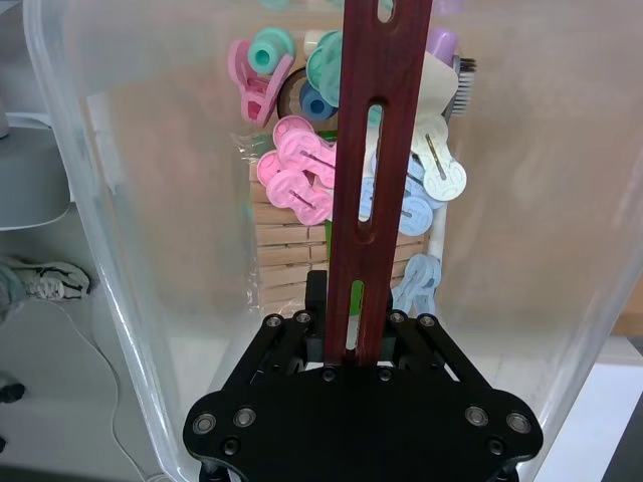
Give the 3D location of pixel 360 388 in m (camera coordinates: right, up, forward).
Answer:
(0.012, -0.044, 0.118)

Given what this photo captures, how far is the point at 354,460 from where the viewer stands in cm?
9.7

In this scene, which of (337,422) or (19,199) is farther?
(19,199)

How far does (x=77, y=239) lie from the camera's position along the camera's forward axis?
41.27 inches

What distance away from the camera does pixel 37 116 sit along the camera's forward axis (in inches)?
19.68

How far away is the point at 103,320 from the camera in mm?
1171

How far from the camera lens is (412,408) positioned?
0.112 metres

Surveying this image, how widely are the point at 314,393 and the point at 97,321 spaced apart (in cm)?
126.6

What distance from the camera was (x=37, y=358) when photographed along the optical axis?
1277mm

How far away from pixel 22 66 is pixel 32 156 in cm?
18.0

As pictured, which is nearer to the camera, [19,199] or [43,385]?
[19,199]

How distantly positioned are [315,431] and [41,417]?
175.0 cm

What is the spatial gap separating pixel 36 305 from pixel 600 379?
4.515 ft

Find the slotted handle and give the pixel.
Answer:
(377, 151)

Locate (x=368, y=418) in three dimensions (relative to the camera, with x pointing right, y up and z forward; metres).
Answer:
(0.013, -0.049, 0.109)

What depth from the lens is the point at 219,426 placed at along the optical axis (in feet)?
0.350

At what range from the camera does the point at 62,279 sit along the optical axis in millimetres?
1056

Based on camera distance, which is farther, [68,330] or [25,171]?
[68,330]
